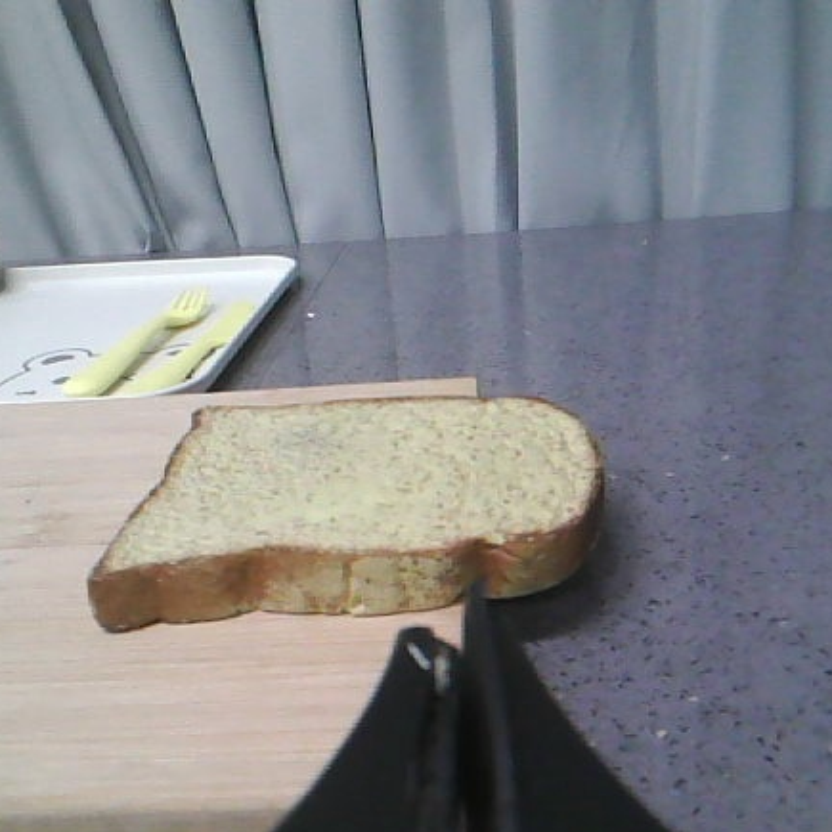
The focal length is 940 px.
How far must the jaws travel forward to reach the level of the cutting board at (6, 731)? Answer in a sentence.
The along-axis distance from the fingertips to the cutting board at (6, 731) works out to 8.7 centimetres.
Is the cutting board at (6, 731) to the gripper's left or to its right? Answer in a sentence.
The cutting board at (6, 731) lies to the gripper's left.
